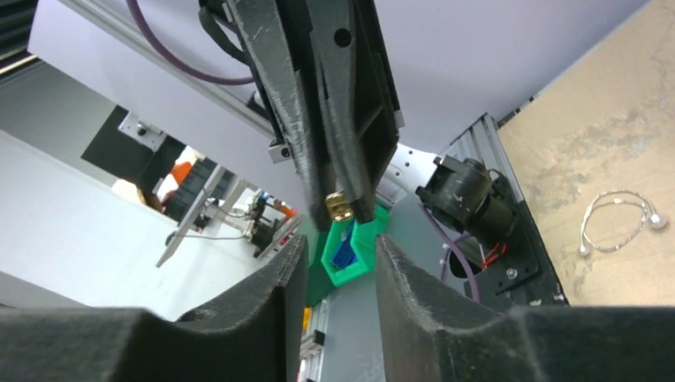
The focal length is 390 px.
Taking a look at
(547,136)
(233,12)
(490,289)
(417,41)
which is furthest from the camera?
(417,41)

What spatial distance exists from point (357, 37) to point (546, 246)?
1.365 feet

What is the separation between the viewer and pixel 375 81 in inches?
7.72

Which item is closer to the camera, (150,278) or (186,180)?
(150,278)

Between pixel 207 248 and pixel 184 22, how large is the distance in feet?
8.270

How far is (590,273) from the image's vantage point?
16.32 inches

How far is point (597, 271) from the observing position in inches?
16.10

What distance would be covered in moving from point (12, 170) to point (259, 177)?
7.730ft

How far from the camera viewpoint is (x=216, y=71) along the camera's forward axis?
0.779 m

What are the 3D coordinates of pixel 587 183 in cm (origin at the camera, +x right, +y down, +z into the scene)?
(32.0, -1.0, 48.0)

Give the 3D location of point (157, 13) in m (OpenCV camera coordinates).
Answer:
(-0.332, -0.327, 0.718)

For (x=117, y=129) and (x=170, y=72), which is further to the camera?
(x=117, y=129)

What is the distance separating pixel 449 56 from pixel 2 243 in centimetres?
275.0

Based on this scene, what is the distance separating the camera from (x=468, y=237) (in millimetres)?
599

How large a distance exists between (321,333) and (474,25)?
68.3 centimetres

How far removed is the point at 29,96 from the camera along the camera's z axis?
2897 mm

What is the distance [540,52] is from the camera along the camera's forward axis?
67.3 centimetres

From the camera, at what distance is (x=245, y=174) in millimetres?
1115

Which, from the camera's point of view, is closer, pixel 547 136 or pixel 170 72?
pixel 547 136

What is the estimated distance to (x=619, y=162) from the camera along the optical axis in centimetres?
45.9

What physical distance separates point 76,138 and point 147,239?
981 mm

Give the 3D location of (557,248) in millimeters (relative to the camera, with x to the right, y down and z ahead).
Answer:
(273, 72, 468)

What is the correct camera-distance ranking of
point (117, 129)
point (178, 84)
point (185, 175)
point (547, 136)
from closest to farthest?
point (547, 136), point (178, 84), point (117, 129), point (185, 175)
